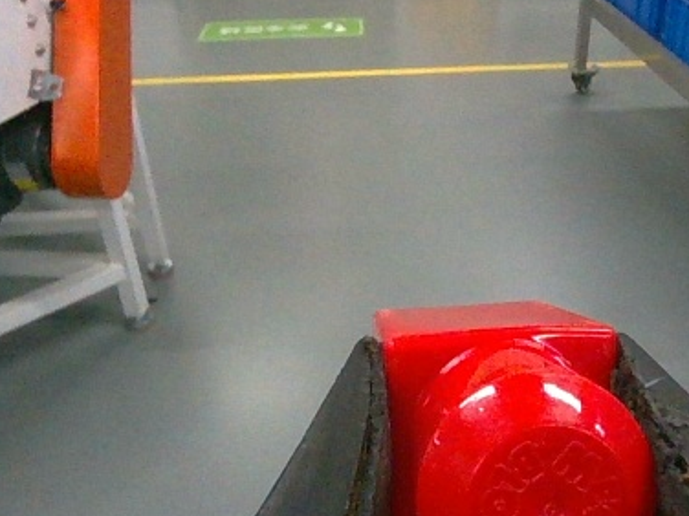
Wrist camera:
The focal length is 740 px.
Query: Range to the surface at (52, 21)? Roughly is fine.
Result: approx. 1.3 meters
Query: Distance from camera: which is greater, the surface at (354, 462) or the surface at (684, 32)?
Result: the surface at (684, 32)
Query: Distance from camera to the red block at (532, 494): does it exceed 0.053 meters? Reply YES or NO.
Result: YES
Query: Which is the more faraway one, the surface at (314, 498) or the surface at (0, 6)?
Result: the surface at (0, 6)
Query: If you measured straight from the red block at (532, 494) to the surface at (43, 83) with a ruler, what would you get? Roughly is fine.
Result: approx. 1.4 meters
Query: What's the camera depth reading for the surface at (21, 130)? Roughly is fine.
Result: approx. 1.3 meters
